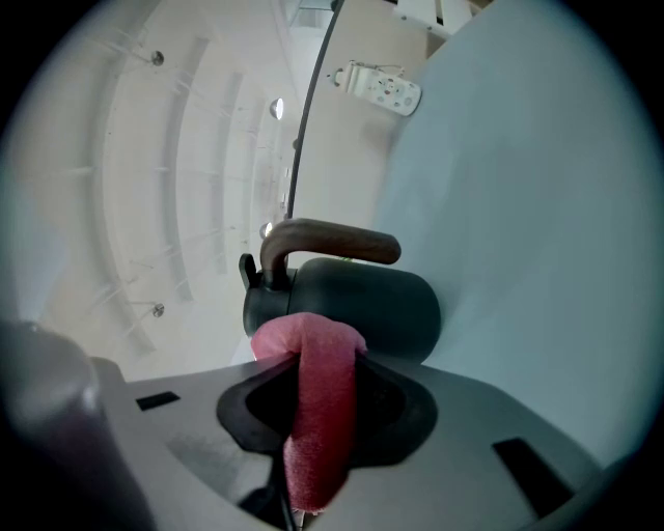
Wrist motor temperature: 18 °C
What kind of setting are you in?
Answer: Indoors, in a room with a white ceiling
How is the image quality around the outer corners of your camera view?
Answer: Dark, with heavy vignetting
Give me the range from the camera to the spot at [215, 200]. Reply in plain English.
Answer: It's roughly 10.2 feet from the lens.
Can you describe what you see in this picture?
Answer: A gripper with a pinkish-red soft item at its jaws is in front of a dark kettle-like container lying sideways in the view, with a pale patterned bottle-like object farther back and a white ceiling with lights to the left.
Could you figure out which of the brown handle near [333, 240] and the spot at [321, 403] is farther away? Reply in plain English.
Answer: My answer is the brown handle near [333, 240].
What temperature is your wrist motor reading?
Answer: My wrist motor is reading 18 °C.
